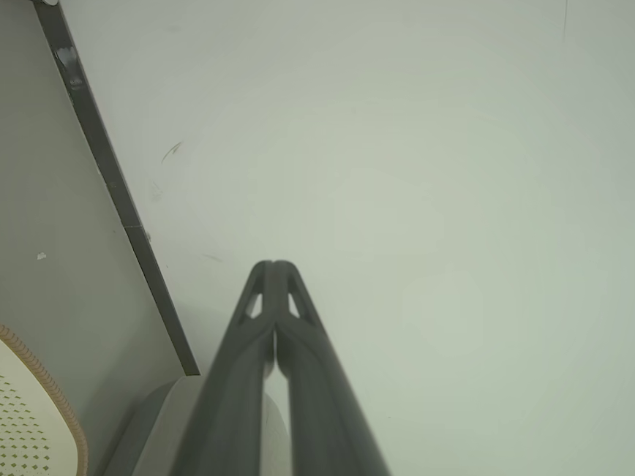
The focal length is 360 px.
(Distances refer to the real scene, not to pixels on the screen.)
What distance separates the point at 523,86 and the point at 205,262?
724mm

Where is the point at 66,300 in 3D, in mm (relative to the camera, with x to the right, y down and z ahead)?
(-462, 115, 607)

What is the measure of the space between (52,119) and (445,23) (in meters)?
0.695

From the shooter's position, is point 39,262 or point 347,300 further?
point 347,300

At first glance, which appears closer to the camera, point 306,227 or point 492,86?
point 492,86

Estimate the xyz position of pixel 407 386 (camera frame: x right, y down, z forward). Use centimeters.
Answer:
(25.0, 41.7, 101.7)

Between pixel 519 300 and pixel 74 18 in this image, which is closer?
pixel 74 18

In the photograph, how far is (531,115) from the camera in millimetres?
643

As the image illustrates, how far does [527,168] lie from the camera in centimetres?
68.7

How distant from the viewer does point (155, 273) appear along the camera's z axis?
87.7cm

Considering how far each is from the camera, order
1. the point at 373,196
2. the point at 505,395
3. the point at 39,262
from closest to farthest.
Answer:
1. the point at 39,262
2. the point at 373,196
3. the point at 505,395

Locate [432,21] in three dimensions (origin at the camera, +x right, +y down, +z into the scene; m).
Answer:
(0.182, -0.343, 0.583)

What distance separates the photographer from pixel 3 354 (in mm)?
350

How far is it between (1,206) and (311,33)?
0.563 m

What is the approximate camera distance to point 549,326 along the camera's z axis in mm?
854

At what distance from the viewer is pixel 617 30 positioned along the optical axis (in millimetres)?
572

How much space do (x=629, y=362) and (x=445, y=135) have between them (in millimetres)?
744

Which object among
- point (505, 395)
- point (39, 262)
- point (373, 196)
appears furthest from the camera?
point (505, 395)

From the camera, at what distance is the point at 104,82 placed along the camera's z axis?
0.643 meters

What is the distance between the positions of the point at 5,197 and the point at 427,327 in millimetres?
891

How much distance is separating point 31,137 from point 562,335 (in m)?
1.165

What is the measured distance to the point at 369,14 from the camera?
0.581 m

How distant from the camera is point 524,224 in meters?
0.739
